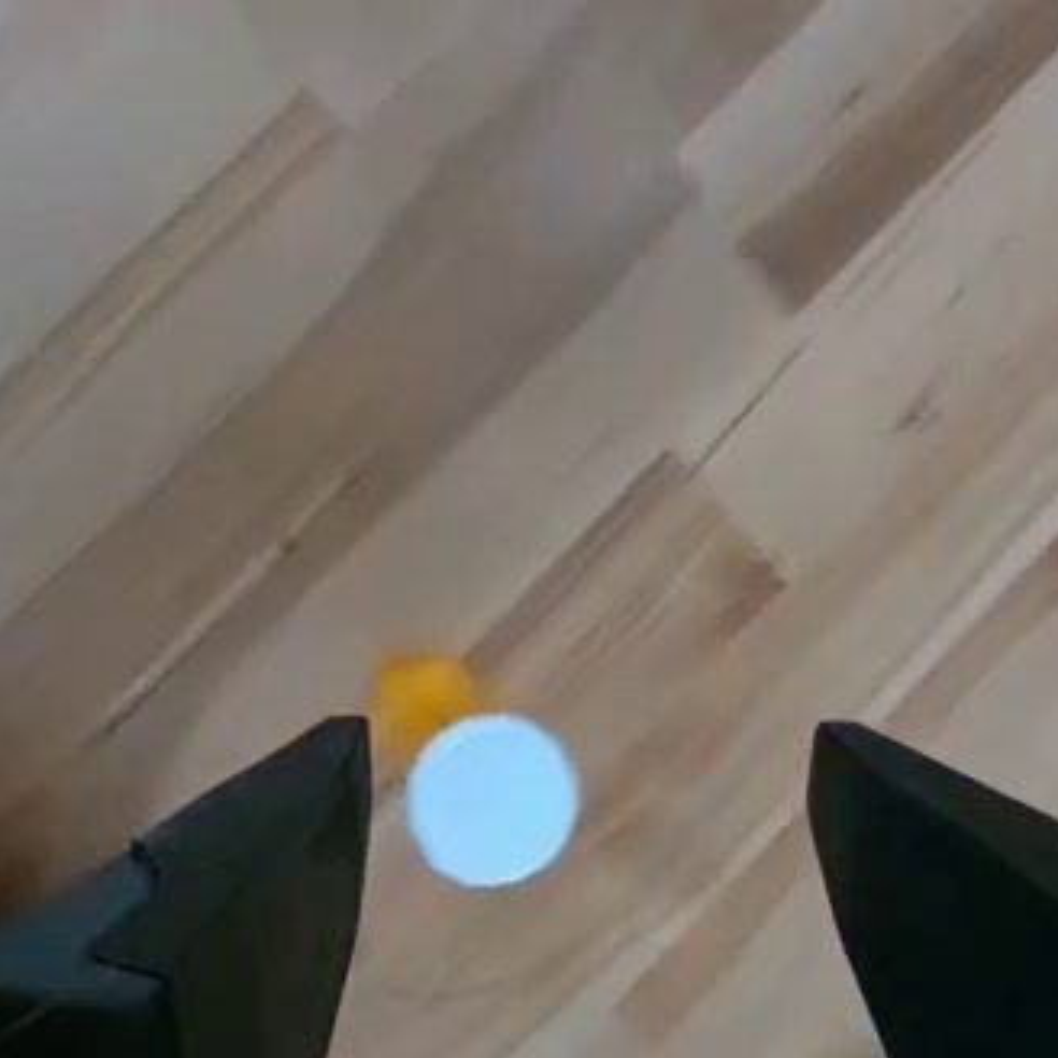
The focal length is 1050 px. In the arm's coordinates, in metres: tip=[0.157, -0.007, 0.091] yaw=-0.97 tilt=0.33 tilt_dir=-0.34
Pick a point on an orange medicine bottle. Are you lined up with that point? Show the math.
Orange medicine bottle: pixel (491, 801)
Going straight down, the gripper lands at: (416, 593)
Error right in the picture ≈ 0.003 m
Error up in the picture ≈ -0.027 m
Picture right, in the arm's axes = (cos(yaw), sin(yaw)) = (cos(-0.97), sin(-0.97)) = (0.565, -0.825)
Picture up, in the arm's axes = (-sin(yaw), cos(yaw)) = (0.825, 0.565)
Move = error right × picture right + error up × picture up = 0.003 × (0.565, -0.825) + (-0.027) × (0.825, 0.565) = (-0.021, -0.018) m
New position = tip + move = (0.157, -0.007) + (-0.021, -0.018) = (0.136, -0.025) m
Length of the move = √((-0.021)² + (-0.018)²) = 0.028 m
Lined up (within 0.02 m)? 0.028 ≥ 0.02, so no
